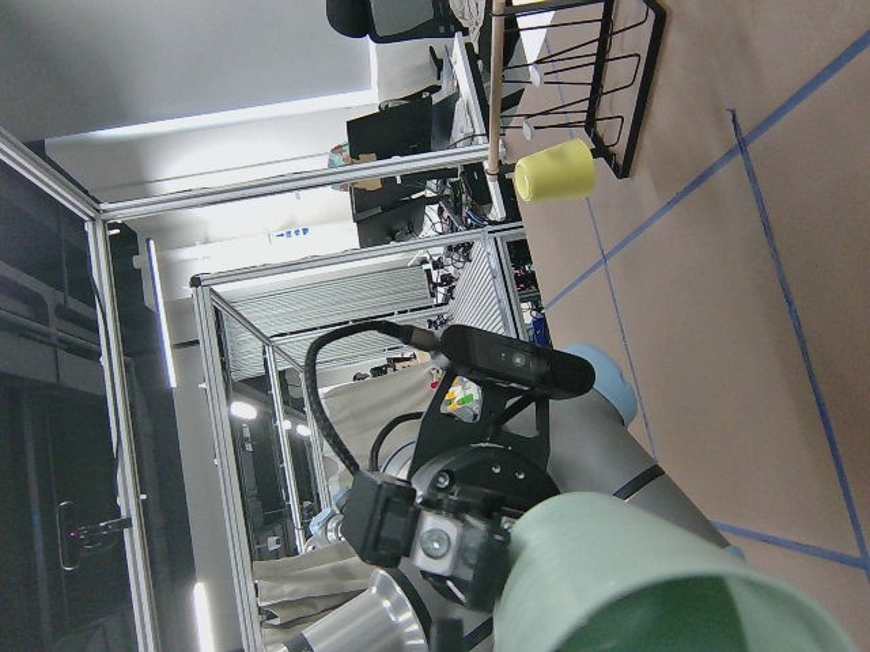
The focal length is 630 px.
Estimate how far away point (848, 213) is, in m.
0.497
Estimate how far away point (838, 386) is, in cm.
54.7
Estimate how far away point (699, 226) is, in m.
0.713
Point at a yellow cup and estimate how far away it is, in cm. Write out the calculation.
Location: (558, 173)
Opposite edges: (514, 174), (593, 167)
Apparent size = √((593 − 514)² + (174 − 167)²) = 79 px
True size ≈ 9.9 cm
Distance = focal length × true size / apparent size = 630 × 9.9 / 79 = 78.9 cm
